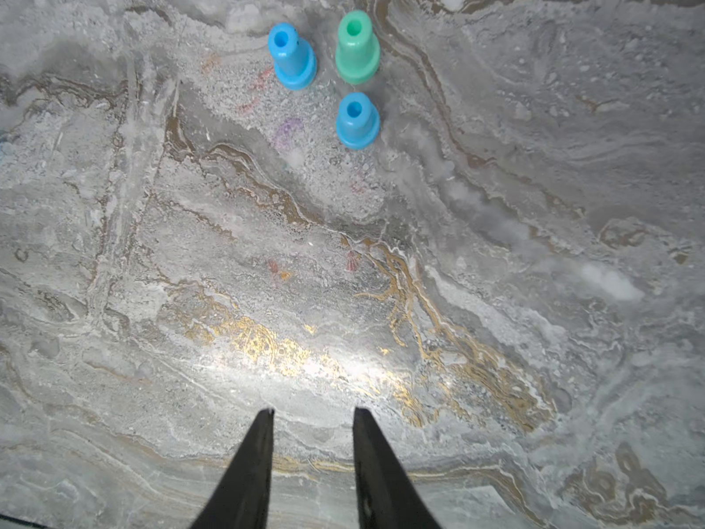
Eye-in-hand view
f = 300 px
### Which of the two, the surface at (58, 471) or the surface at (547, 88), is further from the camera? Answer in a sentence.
The surface at (58, 471) lies farther out.

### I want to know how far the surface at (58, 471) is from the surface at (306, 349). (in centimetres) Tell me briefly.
26.8 centimetres or so.

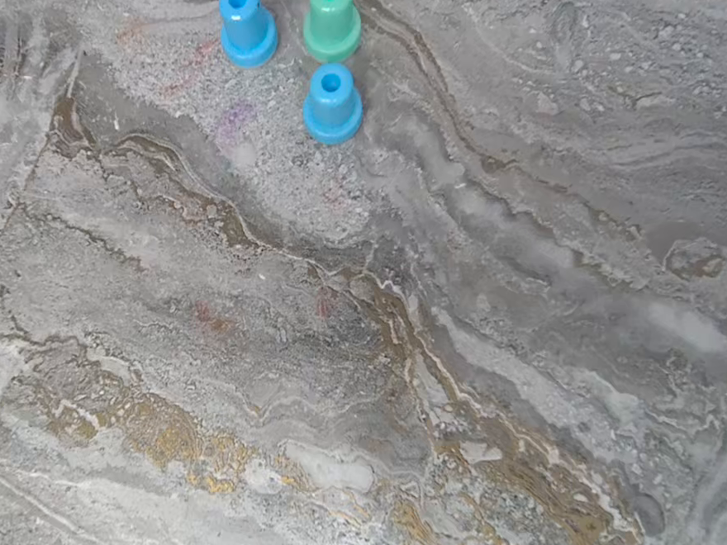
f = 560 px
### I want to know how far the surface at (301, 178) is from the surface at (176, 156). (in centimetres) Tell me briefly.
6.1 centimetres or so.

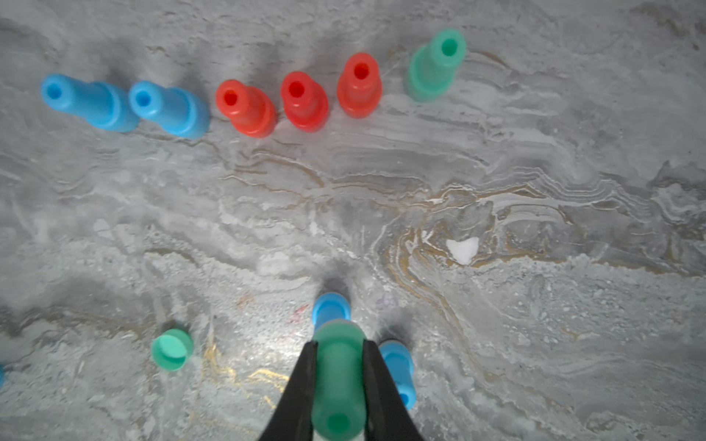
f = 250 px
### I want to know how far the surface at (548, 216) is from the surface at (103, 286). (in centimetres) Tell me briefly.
31.4 centimetres or so.

